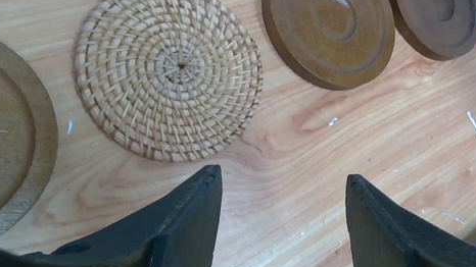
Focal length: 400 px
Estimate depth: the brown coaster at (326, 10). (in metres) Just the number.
0.287

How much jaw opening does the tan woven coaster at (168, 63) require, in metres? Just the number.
0.104

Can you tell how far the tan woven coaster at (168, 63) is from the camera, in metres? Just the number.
0.228

